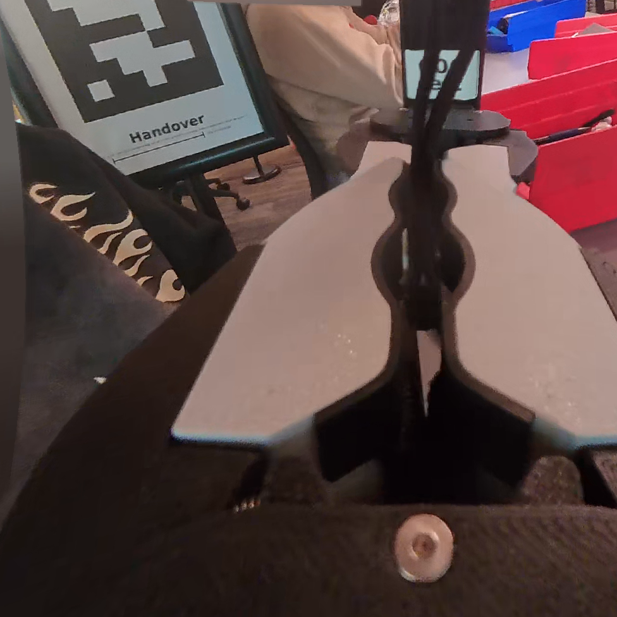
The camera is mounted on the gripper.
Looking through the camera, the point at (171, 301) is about 16.2 inches away.
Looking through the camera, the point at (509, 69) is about 43.4 inches away.
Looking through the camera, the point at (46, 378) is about 12.5 inches away.
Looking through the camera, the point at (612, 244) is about 16.3 inches away.
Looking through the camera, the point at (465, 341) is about 3.0 inches away.
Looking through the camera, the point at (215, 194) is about 118.6 inches away.
